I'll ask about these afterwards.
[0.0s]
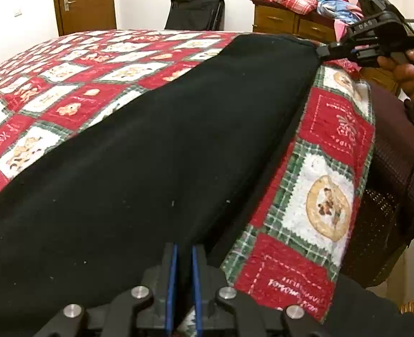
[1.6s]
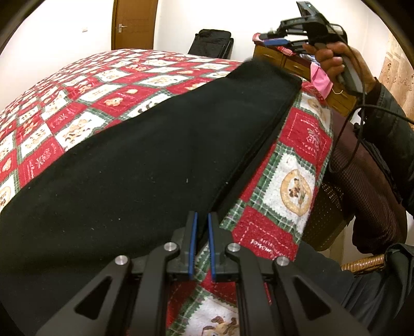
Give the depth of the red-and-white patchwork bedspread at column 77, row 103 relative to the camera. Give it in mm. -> 224 millimeters
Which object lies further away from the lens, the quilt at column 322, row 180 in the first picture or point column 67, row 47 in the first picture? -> Point column 67, row 47 in the first picture
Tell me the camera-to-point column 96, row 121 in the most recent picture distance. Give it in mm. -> 182 millimeters
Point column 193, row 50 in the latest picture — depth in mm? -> 1760 millimeters
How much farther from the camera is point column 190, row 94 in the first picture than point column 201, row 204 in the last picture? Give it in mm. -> 69 millimeters
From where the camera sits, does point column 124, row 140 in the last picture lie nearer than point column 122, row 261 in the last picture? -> No
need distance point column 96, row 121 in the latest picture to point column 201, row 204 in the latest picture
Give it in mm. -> 192 millimeters
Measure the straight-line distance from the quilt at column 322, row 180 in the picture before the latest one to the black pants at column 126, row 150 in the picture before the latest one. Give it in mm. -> 153 millimeters
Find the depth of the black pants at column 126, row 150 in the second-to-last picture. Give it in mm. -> 143 millimeters
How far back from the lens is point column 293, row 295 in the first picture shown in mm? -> 116 millimeters
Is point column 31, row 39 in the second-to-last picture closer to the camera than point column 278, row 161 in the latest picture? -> No
